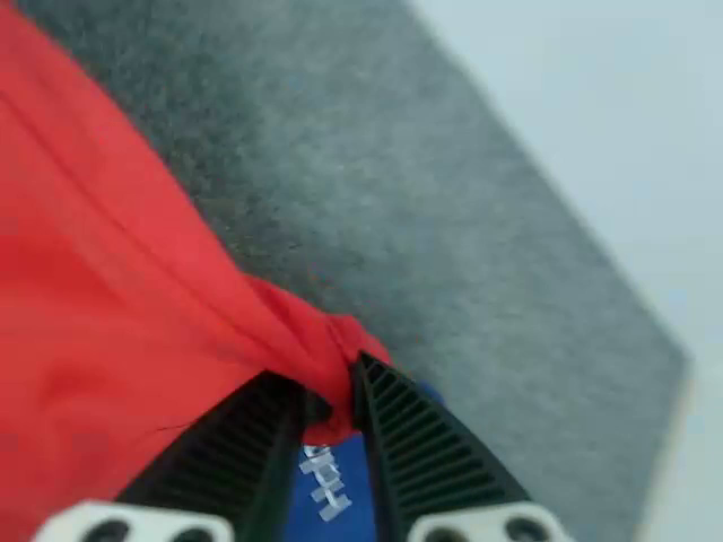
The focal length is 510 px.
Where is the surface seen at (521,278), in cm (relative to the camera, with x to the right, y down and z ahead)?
(12.5, 0.6, 42.8)

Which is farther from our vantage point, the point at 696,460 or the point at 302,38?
the point at 696,460

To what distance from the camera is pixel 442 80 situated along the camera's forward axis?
404 mm

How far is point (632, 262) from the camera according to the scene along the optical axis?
1.658ft

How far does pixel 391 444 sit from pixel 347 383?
0.109ft

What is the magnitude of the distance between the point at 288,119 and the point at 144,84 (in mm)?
86

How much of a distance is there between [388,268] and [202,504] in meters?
0.283

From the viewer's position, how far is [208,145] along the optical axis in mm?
302

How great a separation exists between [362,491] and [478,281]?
180 millimetres

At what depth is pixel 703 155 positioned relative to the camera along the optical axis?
1.276ft

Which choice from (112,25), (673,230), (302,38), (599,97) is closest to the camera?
(112,25)

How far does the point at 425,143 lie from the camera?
38.8cm

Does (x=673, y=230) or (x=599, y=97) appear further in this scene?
(x=673, y=230)

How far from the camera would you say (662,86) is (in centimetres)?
36.2

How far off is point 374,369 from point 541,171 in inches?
15.02

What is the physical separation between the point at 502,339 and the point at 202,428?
342 mm

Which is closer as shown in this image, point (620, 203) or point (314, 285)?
point (314, 285)

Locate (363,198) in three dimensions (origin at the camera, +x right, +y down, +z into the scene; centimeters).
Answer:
(-0.7, -5.1, 35.3)

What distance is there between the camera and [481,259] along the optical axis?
0.406 metres

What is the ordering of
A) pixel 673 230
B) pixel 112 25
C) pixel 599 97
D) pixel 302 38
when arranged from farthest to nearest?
1. pixel 673 230
2. pixel 599 97
3. pixel 302 38
4. pixel 112 25

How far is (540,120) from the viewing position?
0.438 m

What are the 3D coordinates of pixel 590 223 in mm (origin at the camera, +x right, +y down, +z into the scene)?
(206, -46, 485)

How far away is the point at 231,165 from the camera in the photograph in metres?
0.307
